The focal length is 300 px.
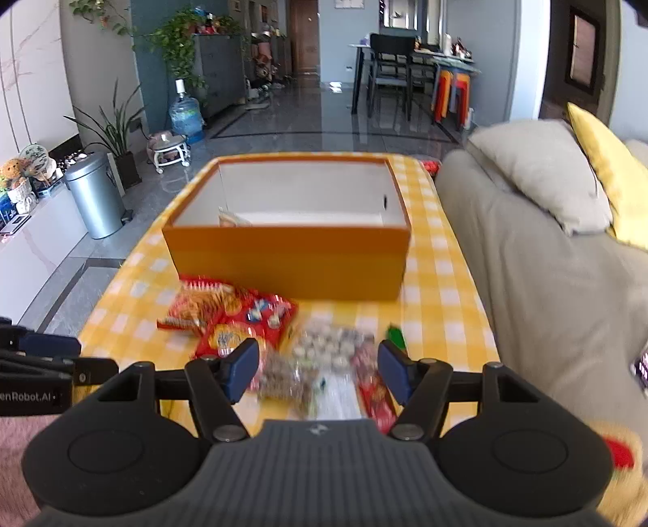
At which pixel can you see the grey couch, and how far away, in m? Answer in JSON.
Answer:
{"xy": [527, 262], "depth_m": 0.488}

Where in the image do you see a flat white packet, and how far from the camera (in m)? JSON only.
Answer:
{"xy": [337, 396], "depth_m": 0.285}

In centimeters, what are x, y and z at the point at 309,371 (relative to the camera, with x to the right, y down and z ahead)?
(-1.0, 9.6, 28.9)

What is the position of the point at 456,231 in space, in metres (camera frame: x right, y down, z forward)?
(0.373, -0.115, 0.767)

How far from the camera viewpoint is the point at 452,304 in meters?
0.380

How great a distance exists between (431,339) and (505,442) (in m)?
0.312

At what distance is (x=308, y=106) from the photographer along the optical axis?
3024mm

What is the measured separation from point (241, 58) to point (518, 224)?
372.3 cm

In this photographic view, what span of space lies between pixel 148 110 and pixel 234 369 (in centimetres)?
271.5

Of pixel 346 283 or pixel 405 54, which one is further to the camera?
pixel 405 54

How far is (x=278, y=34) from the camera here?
163.75 inches

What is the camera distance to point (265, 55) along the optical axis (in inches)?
159.07

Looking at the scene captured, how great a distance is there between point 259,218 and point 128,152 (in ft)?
5.638

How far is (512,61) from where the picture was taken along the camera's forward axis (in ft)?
4.914

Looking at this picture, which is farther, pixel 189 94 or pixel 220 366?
pixel 189 94

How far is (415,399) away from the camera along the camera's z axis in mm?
71

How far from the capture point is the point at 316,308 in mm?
385

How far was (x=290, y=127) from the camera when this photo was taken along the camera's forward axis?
7.838 feet

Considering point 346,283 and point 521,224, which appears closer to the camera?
point 346,283
